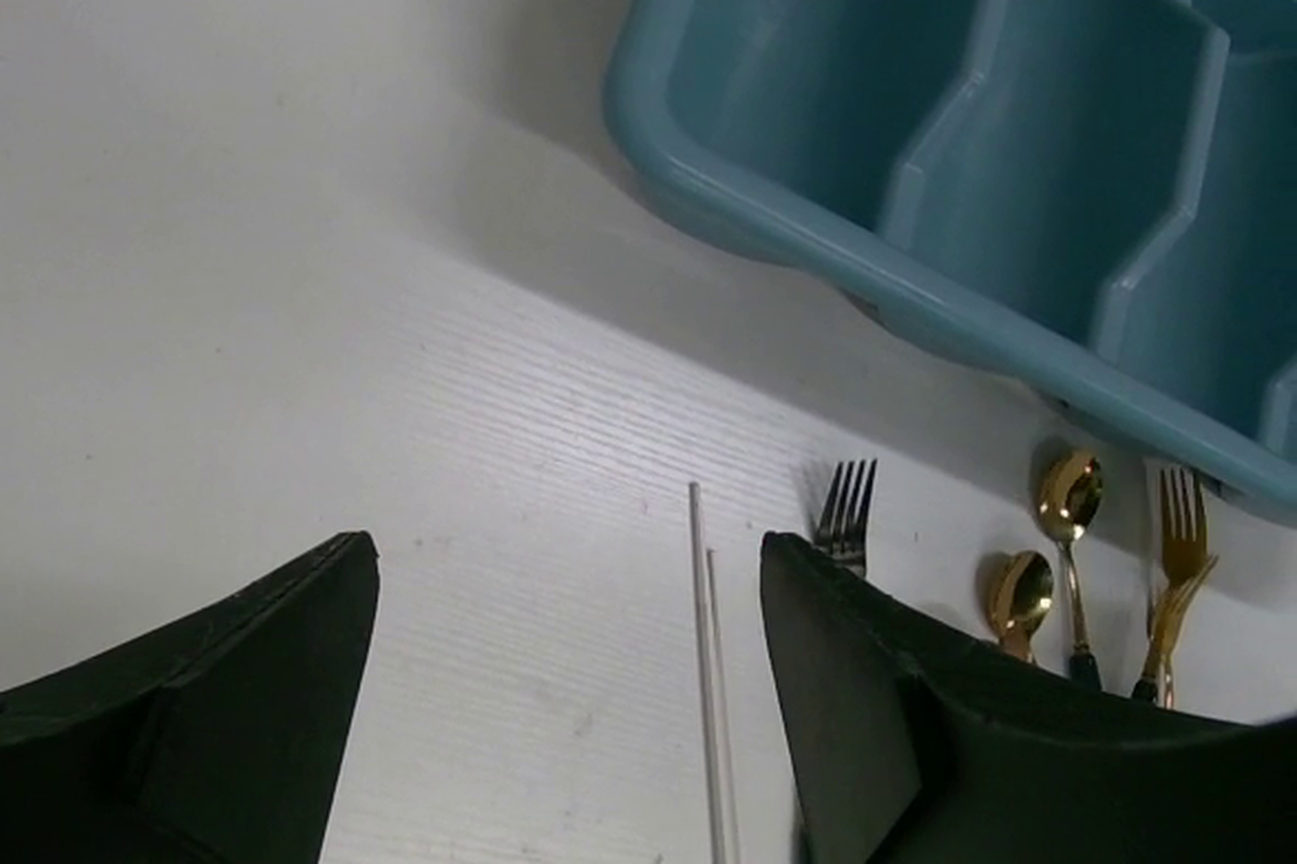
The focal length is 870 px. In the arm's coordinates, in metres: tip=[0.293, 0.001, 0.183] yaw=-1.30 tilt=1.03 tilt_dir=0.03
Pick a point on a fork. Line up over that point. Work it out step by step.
Fork: pixel (842, 522)
Spot straight below the gripper: (401, 546)
Error right in the image ≈ 0.192 m
Error up in the image ≈ 0.009 m
Image right, in the arm's axes = (cos(yaw), sin(yaw)) = (cos(-1.30), sin(-1.30)) = (0.267, -0.964)
Image up, in the arm's axes = (-sin(yaw), cos(yaw)) = (0.964, 0.267)
Move = error right × image right + error up × image up = 0.192 × (0.267, -0.964) + 0.009 × (0.964, 0.267) = (0.060, -0.183) m
Goal = tip + move = (0.293, 0.001) + (0.060, -0.183) = (0.353, -0.182) m
Length of the move = √(0.060² + (-0.183)²) = 0.193 m
Already lined up (within 0.02 m)? 0.193 ≥ 0.02, so no
